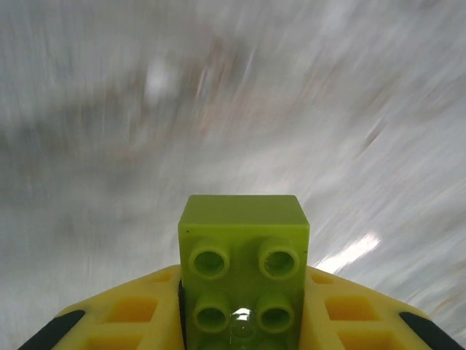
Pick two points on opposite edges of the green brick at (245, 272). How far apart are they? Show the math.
True size ≈ 3.1 cm
Opposite edges: (181, 272), (304, 272)
Apparent size = 304 - 181 = 123 px
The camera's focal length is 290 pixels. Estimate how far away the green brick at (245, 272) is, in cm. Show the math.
Depth = focal length * true size / apparent size = 290 * 3.1 / 123 = 7.3 cm
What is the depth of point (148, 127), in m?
0.179
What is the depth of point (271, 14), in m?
0.195
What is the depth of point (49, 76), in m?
0.172
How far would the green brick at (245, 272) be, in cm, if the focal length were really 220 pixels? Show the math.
Depth = focal length * true size / apparent size = 220 * 3.1 / 123 = 5.5 cm
